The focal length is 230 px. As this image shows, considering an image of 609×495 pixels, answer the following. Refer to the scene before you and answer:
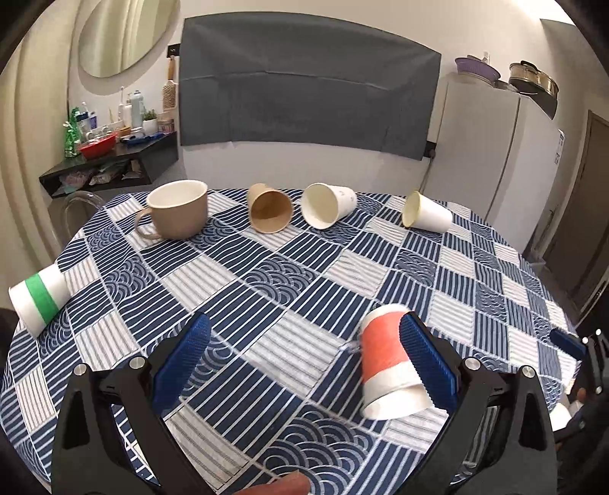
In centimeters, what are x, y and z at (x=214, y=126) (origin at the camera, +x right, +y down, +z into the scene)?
(-37.3, -50.6, 83.1)

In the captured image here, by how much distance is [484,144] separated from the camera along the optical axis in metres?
0.68

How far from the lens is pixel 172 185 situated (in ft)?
1.09

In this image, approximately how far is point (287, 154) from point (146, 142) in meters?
0.59

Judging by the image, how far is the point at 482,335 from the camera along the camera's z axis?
231mm

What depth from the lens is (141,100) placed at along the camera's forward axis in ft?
2.19

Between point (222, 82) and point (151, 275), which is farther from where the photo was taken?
point (222, 82)

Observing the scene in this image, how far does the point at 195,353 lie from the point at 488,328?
0.35 m

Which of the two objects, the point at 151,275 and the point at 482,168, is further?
the point at 482,168

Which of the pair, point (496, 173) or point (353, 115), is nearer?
point (496, 173)

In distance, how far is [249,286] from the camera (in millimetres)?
273

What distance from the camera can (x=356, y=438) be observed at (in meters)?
0.14

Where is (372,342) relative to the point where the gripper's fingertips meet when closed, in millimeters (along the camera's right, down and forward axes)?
(57, 43, 47)

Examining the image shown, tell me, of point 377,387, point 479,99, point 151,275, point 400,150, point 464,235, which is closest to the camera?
point 377,387

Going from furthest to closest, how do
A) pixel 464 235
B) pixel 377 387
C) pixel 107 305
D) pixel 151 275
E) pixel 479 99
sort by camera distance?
pixel 479 99
pixel 464 235
pixel 151 275
pixel 107 305
pixel 377 387

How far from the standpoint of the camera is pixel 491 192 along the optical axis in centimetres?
68.6

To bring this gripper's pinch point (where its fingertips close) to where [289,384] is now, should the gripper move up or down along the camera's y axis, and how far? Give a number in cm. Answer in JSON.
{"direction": "down", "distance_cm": 8.4}

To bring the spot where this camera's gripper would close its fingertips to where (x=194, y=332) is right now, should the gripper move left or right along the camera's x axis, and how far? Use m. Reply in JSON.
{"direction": "left", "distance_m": 0.048}

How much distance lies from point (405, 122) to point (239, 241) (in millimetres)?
994

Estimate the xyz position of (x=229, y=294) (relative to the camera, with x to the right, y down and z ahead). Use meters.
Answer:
(-0.086, 0.053, 0.258)

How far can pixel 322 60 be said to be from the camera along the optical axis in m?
0.72

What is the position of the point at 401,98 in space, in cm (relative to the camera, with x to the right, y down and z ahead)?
(44.1, -68.0, 83.6)

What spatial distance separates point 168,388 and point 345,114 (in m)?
1.04

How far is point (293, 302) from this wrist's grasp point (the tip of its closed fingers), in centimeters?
13.3

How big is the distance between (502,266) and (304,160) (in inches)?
33.61

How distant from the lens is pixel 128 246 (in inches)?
11.67

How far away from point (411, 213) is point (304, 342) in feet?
1.13
